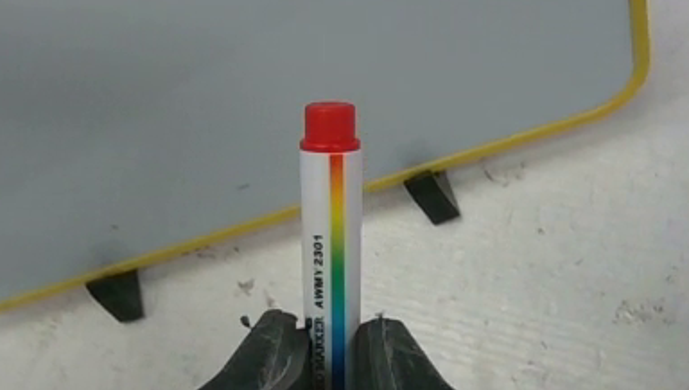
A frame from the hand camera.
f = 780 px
Ranking the surface at (108, 78) and the surface at (207, 342) by depth, the farther comes out as the surface at (207, 342).
The scene depth at the surface at (279, 272) is 0.370 meters.
The camera is separated from the surface at (460, 108) by 0.319 meters.
Measured from the camera, the surface at (564, 301) is 0.327 meters away.
The surface at (424, 205) is at a depth of 0.347 meters.
From the lens, the surface at (70, 108) is about 0.296 meters away.
